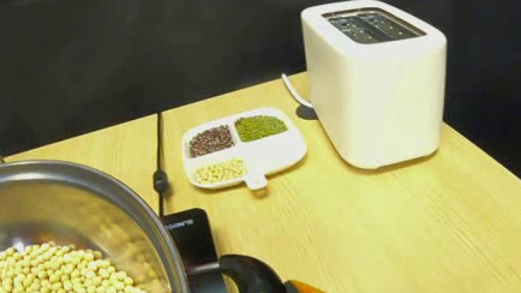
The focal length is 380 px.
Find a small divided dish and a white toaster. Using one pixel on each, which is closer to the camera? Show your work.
Small divided dish: at (256, 157), depth ≈ 46.8 cm
White toaster: at (373, 49), depth ≈ 33.3 cm
Compare the depths: 33.3 < 46.8
Answer: white toaster
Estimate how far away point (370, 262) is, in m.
0.304
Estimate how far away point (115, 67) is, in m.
0.693
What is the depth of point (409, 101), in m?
0.353
